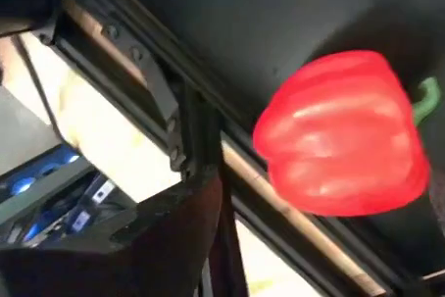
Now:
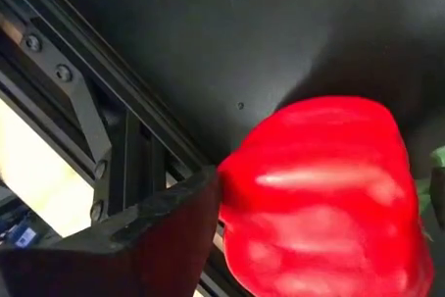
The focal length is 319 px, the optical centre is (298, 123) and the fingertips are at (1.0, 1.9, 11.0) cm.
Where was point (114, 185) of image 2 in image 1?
[184, 137]
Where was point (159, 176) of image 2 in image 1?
[215, 131]
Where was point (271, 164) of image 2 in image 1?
[295, 107]
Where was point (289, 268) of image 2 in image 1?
[318, 171]
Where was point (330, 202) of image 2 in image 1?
[342, 120]
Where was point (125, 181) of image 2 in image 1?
[192, 136]
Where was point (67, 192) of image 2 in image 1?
[137, 156]
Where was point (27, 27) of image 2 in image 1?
[107, 19]
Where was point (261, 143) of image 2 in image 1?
[286, 95]
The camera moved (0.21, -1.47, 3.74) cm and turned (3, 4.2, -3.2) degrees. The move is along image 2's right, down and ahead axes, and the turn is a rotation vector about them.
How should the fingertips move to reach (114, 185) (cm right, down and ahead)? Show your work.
Match in image 1: (184, 137)
Lens distortion: small
With the camera's turn undone = (184, 137) rotated by (-3, -4.2, 3.2) degrees = (155, 147)
Parallax in x = 155 - 114 = 41 px
Pixels from centre = 155 - 298 = -143 px
Depth = (focal length * move right - pixels from centre * move ahead) / parallax = (319 * 0.21 - (-143) * 3.74) / 41 = (66.99 - (-534.82)) / 41 = 601.81 / 41 = 14.7 cm
Right of the camera = (x - centre x) * depth / focal length = (114 - 298) * 14.7 / 319 = -8.5 cm
Down from the camera = (y - centre y) * depth / focal length = (185 - 123) * 14.7 / 319 = 2.9 cm
From the fingertips = (right, down, depth) - fingertips = (-8.5, 2.9, 14.7) - (1.0, 1.9, 11.0) = (-9.5, 1.0, 3.7) cm
Would the fingertips close on that exact spot? no
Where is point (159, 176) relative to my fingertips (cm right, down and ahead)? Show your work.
Match in image 1: (215, 131)
Lens distortion: small
With the camera's turn undone = (215, 131) rotated by (-3, -4.2, 3.2) degrees = (188, 143)
Parallax in y = 143 - 176 = -33 px
Pixels from centre = 143 - 123 = 20 px
Depth = (focal length * move down - pixels from centre * move ahead) / parallax = (319 * (-1.47) - 20 * 3.74) / (-33) = (-468.93 - 74.8) / (-33) = -543.73 / (-33) = 16.5 cm
Right of the camera = (x - centre x) * depth / focal length = (159 - 298) * 16.5 / 319 = -7.2 cm
Down from the camera = (y - centre y) * depth / focal length = (176 - 123) * 16.5 / 319 = 2.7 cm
From the fingertips = (right, down, depth) - fingertips = (-7.2, 2.7, 16.5) - (1.0, 1.9, 11.0) = (-8.2, 0.8, 5.5) cm
Would the fingertips close on that exact spot? no
